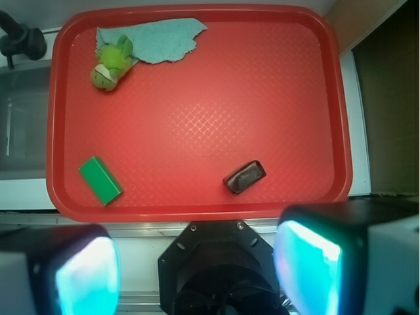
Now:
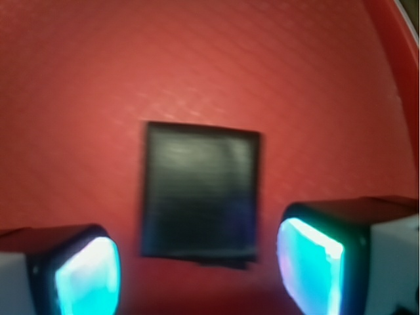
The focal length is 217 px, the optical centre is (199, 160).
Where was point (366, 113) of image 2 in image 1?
[318, 146]
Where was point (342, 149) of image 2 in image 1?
[306, 158]
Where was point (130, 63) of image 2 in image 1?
[235, 120]
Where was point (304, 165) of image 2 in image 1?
[291, 162]
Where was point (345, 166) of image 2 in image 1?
[306, 164]
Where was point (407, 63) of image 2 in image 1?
[340, 129]
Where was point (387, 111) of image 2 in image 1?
[328, 146]
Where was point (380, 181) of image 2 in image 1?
[319, 172]
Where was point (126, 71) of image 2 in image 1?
[234, 124]
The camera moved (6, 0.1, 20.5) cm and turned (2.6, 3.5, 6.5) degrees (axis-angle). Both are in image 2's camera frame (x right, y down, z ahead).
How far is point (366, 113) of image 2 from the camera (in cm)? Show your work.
Same point in image 1: (318, 146)
Lens distortion: too large to triangulate
Depth by eye ≈ 10.9 cm
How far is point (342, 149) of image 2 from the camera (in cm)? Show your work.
Same point in image 1: (306, 158)
Lens distortion: too large to triangulate
Depth by eye ≈ 10.5 cm
